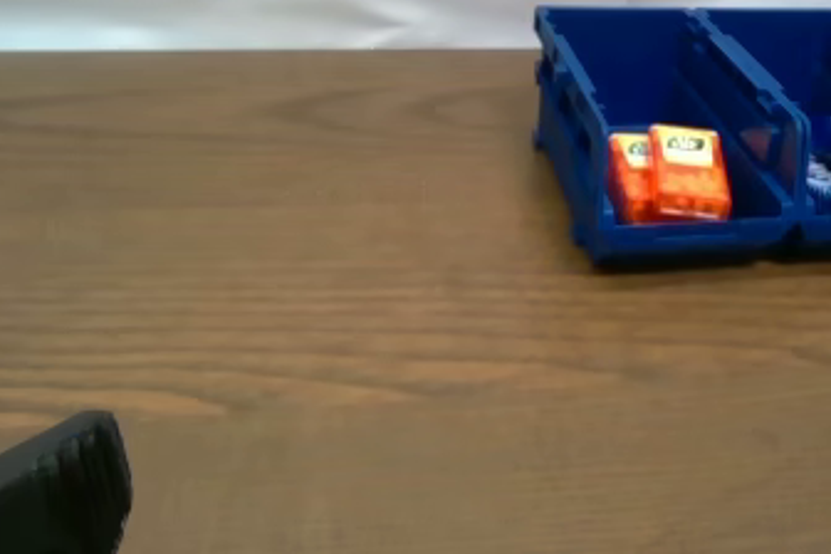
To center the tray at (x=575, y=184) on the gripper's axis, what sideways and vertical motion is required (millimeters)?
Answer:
right: 21mm, down: 118mm
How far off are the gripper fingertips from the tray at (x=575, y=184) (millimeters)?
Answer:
approx. 326mm
